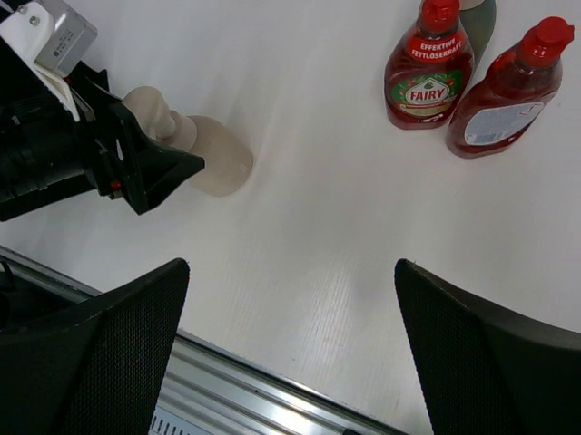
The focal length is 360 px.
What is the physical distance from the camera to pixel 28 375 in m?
0.060

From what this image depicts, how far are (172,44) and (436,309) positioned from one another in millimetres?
633

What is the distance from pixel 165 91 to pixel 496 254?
0.542 meters

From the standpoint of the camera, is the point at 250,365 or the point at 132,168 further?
the point at 250,365

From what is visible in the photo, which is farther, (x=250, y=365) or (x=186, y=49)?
(x=186, y=49)

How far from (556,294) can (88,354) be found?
1.567ft

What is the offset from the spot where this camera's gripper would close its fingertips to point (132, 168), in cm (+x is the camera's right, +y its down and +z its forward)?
(-13.0, -5.9, 13.8)

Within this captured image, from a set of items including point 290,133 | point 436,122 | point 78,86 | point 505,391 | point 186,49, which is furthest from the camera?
point 186,49

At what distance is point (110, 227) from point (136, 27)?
0.356 m

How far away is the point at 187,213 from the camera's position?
20.98 inches

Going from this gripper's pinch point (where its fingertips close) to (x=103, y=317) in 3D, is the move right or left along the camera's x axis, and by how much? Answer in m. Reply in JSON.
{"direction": "left", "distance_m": 0.045}

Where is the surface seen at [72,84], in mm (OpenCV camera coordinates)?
(-180, -110, 284)

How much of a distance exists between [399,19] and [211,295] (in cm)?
47.7

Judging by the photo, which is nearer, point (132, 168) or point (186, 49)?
point (132, 168)

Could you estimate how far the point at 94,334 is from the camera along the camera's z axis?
3.14 inches

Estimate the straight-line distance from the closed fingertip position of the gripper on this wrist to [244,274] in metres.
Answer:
0.358

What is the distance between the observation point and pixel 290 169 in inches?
19.85

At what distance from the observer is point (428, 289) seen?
0.112 m

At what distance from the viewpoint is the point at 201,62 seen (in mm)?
571

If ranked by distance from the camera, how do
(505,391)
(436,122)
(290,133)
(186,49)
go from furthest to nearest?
(186,49) > (290,133) > (436,122) > (505,391)

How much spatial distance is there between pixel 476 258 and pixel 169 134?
0.379 m

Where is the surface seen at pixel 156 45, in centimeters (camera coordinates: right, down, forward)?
(-23.5, -29.7, 59.9)

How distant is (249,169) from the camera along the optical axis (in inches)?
20.15

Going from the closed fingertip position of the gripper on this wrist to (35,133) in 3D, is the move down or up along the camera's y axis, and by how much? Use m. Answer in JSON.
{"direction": "up", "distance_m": 0.083}

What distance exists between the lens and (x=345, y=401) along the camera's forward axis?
17.22 inches

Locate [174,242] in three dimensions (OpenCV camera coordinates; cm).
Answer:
(-17.9, 3.4, 53.0)

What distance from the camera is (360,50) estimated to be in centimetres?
50.9
